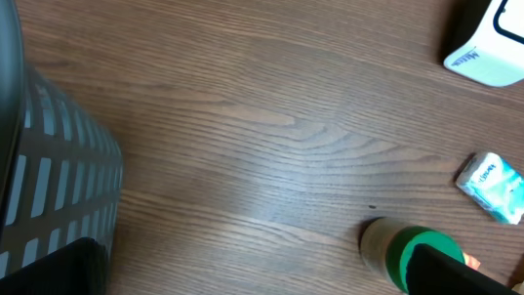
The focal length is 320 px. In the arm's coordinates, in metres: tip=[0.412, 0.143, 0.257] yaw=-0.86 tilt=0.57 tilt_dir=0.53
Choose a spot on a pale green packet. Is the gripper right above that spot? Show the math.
Pale green packet: pixel (489, 180)
Where the gripper would land: (226, 199)
Offset right in the picture ~ 0.302 m
Offset up in the picture ~ 0.024 m
Picture right, in the arm's axes = (cos(yaw), sin(yaw)) = (cos(-0.86), sin(-0.86)) = (0.652, -0.758)
Picture up, in the arm's axes = (-sin(yaw), cos(yaw)) = (0.758, 0.652)
Move = offset right * picture right + offset up * picture up = 0.302 * (0.652, -0.758) + 0.024 * (0.758, 0.652) = (0.215, -0.213) m
Target = tip + move = (0.412, 0.143) + (0.215, -0.213) = (0.627, -0.070) m
Distance to move = sqrt(0.215**2 + (-0.213)**2) = 0.303 m
Lined up (within 0.02 m)? 0.303 >= 0.02, so no
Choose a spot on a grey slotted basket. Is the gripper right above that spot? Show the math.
Grey slotted basket: pixel (65, 180)
Where the gripper would land: (226, 199)
Offset right in the picture ~ -0.095 m
Offset up in the picture ~ 0.022 m
Picture right, in the arm's axes = (cos(yaw), sin(yaw)) = (cos(-0.86), sin(-0.86)) = (0.652, -0.758)
Picture up, in the arm's axes = (-sin(yaw), cos(yaw)) = (0.758, 0.652)
Move = offset right * picture right + offset up * picture up = -0.095 * (0.652, -0.758) + 0.022 * (0.758, 0.652) = (-0.045, 0.086) m
Target = tip + move = (0.412, 0.143) + (-0.045, 0.086) = (0.367, 0.229) m
Distance to move = sqrt((-0.045)**2 + 0.086**2) = 0.097 m
Lined up (within 0.02 m)? 0.097 >= 0.02, so no
